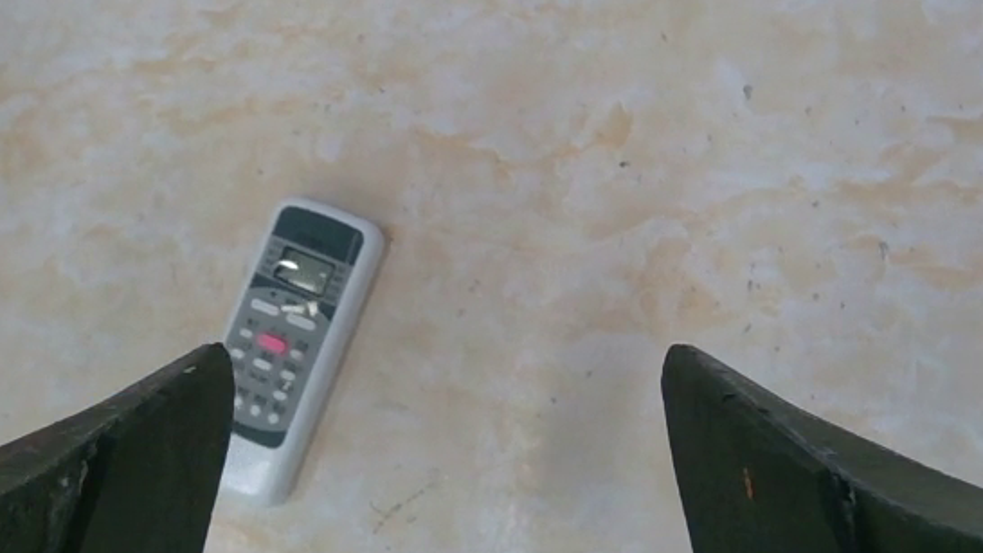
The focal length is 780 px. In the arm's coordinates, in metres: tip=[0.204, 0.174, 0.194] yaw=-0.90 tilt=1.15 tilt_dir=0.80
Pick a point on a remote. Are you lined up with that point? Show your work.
Remote: at (323, 253)
Where the gripper would land if lowered vertically: (570, 419)
Error right in the picture ~ -0.105 m
Error up in the picture ~ 0.072 m
Picture right, in the arm's axes = (cos(yaw), sin(yaw)) = (cos(-0.90), sin(-0.90)) = (0.622, -0.783)
Picture up, in the arm's axes = (-sin(yaw), cos(yaw)) = (0.783, 0.622)
Move = error right * picture right + error up * picture up = -0.105 * (0.622, -0.783) + 0.072 * (0.783, 0.622) = (-0.009, 0.127) m
Goal = tip + move = (0.204, 0.174) + (-0.009, 0.127) = (0.195, 0.301) m
Distance to move = sqrt((-0.009)**2 + 0.127**2) = 0.127 m
Lined up (within 0.02 m)? 0.127 >= 0.02, so no
